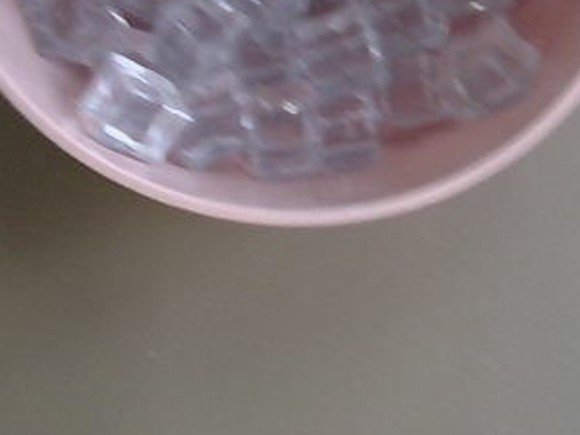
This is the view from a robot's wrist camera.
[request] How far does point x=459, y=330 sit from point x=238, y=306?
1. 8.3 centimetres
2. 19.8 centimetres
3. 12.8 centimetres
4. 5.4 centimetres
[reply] 1.
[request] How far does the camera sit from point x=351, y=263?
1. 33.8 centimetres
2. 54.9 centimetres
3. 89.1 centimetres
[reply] 1.
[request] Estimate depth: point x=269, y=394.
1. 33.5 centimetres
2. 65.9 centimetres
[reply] 1.
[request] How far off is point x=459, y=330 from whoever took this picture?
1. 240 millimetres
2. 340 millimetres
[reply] 2.
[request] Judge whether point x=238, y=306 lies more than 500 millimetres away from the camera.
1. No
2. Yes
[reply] 1.
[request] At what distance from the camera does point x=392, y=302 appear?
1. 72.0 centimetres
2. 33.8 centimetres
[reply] 2.
